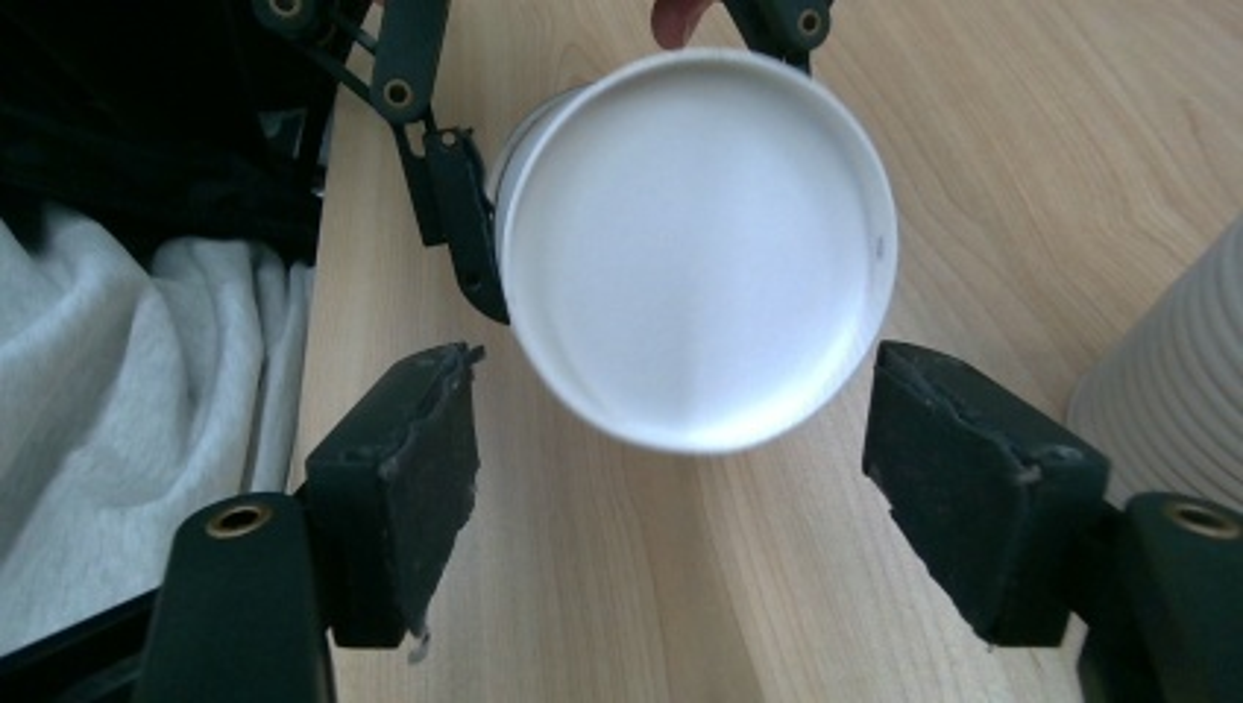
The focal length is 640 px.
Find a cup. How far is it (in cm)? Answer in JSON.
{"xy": [696, 221], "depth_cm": 11.5}
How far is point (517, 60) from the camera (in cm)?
32.2
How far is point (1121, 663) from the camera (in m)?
0.060
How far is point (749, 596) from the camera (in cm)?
17.8
